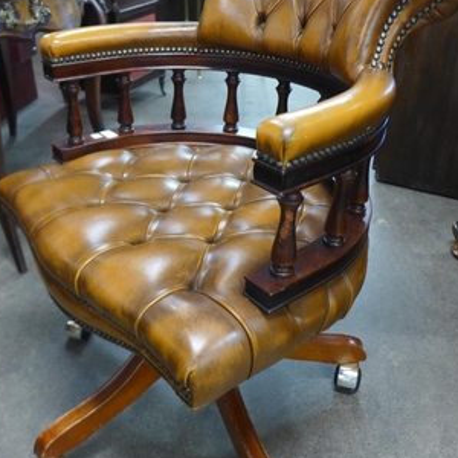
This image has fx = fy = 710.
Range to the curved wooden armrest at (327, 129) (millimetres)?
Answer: 854 mm
